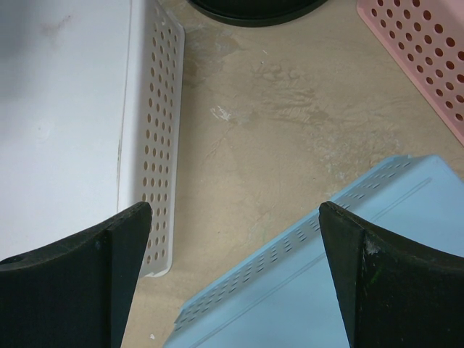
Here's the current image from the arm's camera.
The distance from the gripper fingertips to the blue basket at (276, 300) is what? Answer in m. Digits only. 0.108
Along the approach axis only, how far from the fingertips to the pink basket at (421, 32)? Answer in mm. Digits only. 175
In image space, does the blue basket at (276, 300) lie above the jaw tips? no
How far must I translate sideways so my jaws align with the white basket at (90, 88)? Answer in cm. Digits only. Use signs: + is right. -12.8
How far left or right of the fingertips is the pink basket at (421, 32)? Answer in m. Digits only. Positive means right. 0.165
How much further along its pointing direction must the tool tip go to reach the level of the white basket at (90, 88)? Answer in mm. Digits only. 137
